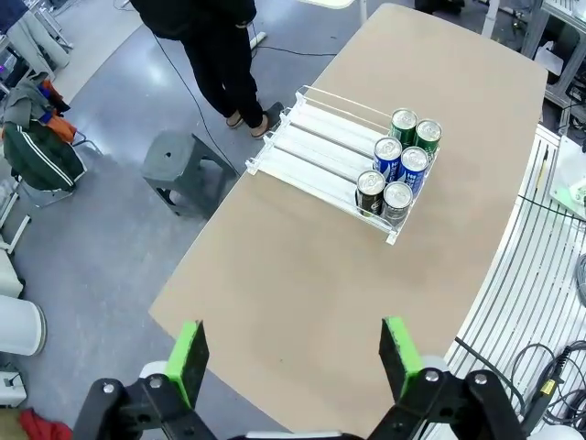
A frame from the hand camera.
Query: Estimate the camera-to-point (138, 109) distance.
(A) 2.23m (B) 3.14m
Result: A
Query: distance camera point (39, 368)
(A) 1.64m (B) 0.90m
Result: A
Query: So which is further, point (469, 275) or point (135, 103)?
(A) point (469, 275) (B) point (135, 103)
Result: B
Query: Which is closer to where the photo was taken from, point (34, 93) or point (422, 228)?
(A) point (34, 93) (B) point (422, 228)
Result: B
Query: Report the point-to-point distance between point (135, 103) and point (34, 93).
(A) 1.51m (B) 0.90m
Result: B
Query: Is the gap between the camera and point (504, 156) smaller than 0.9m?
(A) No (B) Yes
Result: B
